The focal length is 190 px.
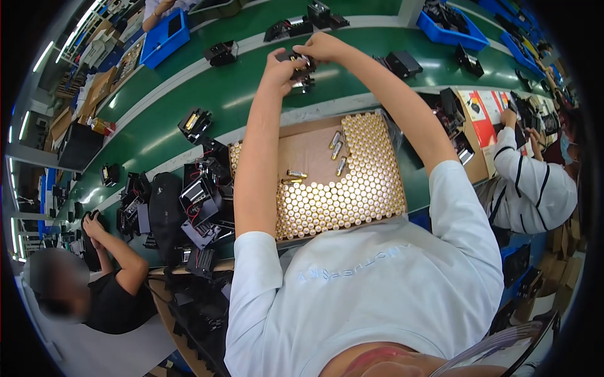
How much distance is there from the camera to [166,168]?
52.2 centimetres

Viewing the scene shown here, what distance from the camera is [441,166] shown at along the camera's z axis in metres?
0.241

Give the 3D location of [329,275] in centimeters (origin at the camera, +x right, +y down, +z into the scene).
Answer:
(4.5, 12.1, 26.1)

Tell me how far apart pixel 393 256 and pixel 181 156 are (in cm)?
61.2

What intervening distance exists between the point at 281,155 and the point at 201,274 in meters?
0.364

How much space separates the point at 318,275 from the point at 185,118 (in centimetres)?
55.6

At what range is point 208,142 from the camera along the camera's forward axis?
0.424 m

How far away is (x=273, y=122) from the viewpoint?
13.76 inches

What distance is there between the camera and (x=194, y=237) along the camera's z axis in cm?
42.3

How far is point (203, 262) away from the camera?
0.416 meters

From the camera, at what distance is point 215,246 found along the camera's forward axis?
1.478ft

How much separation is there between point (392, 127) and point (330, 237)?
30.0 centimetres

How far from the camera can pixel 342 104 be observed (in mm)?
471

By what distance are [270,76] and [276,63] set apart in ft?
0.145

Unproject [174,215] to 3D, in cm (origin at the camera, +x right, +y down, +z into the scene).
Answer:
(-33.3, 6.0, 43.9)

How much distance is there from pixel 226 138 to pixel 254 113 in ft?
0.648

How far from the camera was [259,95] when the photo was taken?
1.107 feet

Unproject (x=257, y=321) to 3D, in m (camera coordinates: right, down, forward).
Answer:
(-0.053, 0.166, 0.203)
